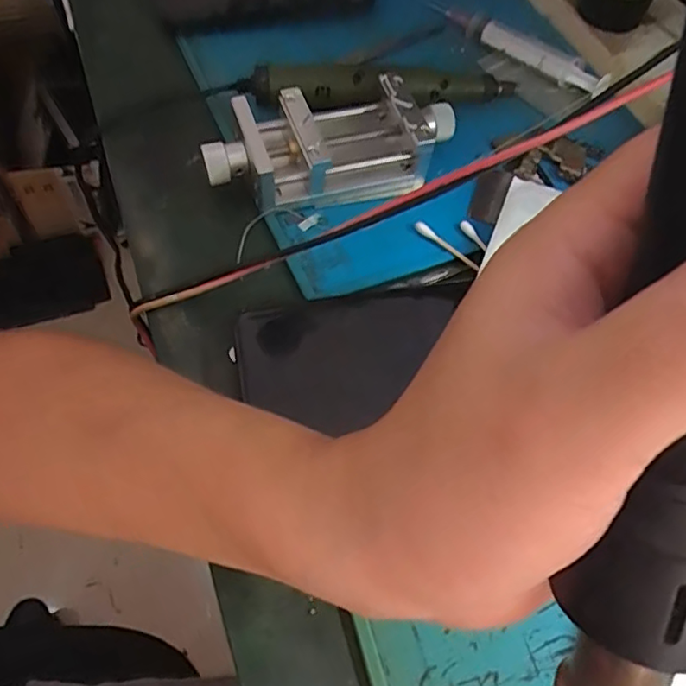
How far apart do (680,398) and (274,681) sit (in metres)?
0.187

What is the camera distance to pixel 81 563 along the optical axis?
94.4 centimetres

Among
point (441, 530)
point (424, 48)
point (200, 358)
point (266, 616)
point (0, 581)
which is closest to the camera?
point (441, 530)

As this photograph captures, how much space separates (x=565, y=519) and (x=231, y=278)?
0.705 ft

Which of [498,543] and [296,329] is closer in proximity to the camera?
[498,543]

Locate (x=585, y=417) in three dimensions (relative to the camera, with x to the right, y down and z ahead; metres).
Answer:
(0.036, 0.011, 0.089)

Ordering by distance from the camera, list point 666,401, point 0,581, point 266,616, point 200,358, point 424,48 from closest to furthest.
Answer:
point 666,401 → point 266,616 → point 200,358 → point 424,48 → point 0,581

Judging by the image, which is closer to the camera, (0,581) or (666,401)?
(666,401)

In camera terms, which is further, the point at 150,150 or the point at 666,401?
the point at 150,150

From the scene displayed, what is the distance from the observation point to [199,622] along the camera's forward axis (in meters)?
0.934

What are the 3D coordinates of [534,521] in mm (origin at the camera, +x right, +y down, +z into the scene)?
(31, 29, 98)

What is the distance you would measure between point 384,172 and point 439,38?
138mm

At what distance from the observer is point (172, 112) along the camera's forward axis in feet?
1.120

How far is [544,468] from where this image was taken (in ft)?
0.306

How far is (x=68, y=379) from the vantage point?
0.221m

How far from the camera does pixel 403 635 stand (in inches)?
8.84

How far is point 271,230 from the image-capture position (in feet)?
1.040

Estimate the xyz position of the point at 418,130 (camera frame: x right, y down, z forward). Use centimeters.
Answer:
(4.0, -11.2, 31.4)

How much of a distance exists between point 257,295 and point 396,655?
0.163 m

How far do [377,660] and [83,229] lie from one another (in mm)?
1118

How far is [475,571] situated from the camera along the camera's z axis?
106mm

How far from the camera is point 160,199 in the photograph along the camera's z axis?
31.5 cm

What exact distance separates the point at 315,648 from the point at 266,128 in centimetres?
25.2
